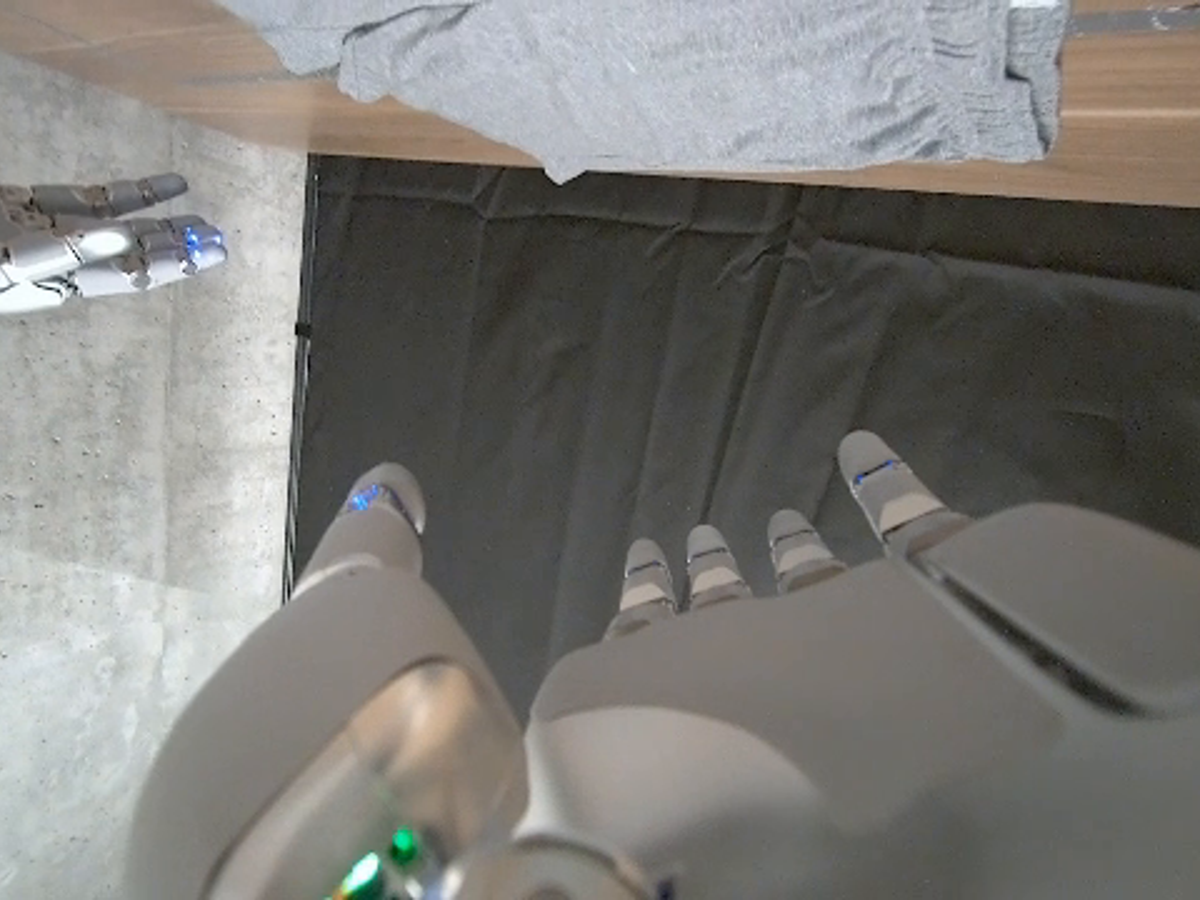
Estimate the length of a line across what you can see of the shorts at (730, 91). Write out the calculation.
Actual size ≈ 49.7 cm
Edges: (341, 91), (1058, 91)
Size in the image = 1058 - 341 = 717 px
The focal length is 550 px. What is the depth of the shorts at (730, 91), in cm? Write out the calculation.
Depth = focal length * actual size / size in the image = 550 * 49.7 / 717 = 38.1 cm
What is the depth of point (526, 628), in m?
0.782
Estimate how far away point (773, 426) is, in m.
0.580
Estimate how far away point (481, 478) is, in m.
0.800
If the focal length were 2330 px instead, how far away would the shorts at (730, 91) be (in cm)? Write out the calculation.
Depth = focal length * actual size / size in the image = 2330 * 49.7 / 717 = 161.5 cm
